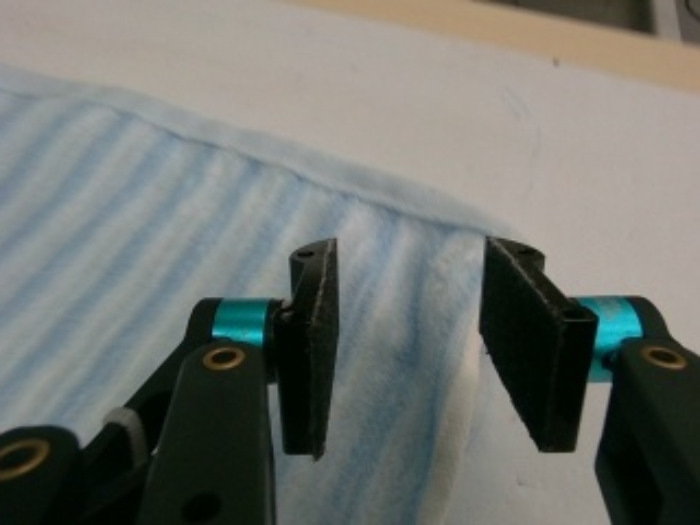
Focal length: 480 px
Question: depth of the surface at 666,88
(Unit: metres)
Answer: 0.213 metres.

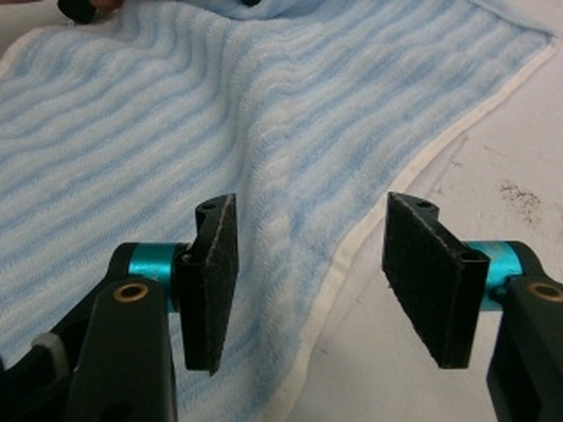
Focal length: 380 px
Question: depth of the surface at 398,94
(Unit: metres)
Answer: 0.230 metres.

